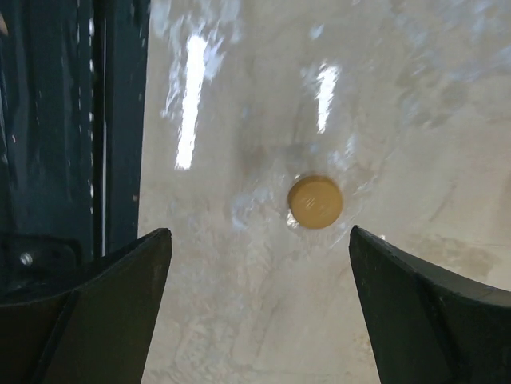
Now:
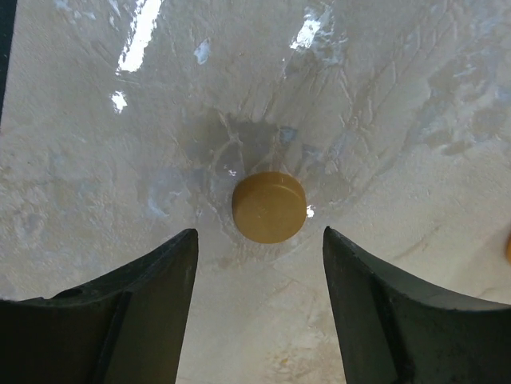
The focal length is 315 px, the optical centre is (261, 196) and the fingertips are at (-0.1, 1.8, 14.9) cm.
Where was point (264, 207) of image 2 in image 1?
[311, 201]
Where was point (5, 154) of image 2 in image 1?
[143, 209]
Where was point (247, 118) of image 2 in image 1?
[282, 144]
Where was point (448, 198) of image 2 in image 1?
[451, 159]
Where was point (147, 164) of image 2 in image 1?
[226, 193]
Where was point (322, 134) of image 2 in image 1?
[336, 140]
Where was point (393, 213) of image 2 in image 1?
[411, 183]
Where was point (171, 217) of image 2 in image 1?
[250, 227]
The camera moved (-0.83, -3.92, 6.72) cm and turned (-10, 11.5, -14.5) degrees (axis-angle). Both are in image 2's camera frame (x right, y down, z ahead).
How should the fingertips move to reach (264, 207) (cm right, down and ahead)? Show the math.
Match in image 1: (311, 201)
Lens distortion: small
Without the rotation = (311, 201) rotated by (10, -11.5, 14.5) degrees = (252, 151)
Disparity in y = 151 − 207 = -56 px
Pixels from centre = 151 − 196 = -45 px
Depth = (focal length × move down − pixels from centre × move ahead) ÷ disparity = (315 × (-3.92) − (-45) × 6.72) ÷ (-56) = (-1234.8 − (-302.4)) ÷ (-56) = -932.4 ÷ (-56) = 16.6 cm
Right of the camera = (x − centre x) × depth ÷ focal length = (264 − 261) × 16.6 ÷ 315 = 0.2 cm
Down from the camera = (y − centre y) × depth ÷ focal length = (207 − 196) × 16.6 ÷ 315 = 0.6 cm
Offset = (right, down, depth) − fingertips = (0.2, 0.6, 16.6) − (-0.1, 1.8, 14.9) = (0.3, -1.2, 1.7) cm
Would the fingertips close on that exact spot? no
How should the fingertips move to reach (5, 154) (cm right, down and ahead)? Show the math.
Match in image 1: (143, 209)
Lens distortion: small
Without the rotation = (143, 209) rotated by (10, -11.5, 14.5) degrees = (70, 110)
Disparity in x = 70 − 5 = 65 px
Pixels from centre = 70 − 261 = -191 px
Depth = (focal length × move right − pixels from centre × move ahead) ÷ disparity = (315 × (-0.83) − (-191) × 6.72) ÷ 65 = (-261.45 − (-1283.52)) ÷ 65 = 1022.07 ÷ 65 = 15.7 cm
Right of the camera ≈ -13.0 cm
Down from the camera ≈ -2.1 cm
Offset = (right, down, depth) − fingertips = (-13.0, -2.1, 15.7) − (-0.1, 1.8, 14.9) = (-12.9, -3.9, 0.8) cm
Would the fingertips close on that exact spot? no
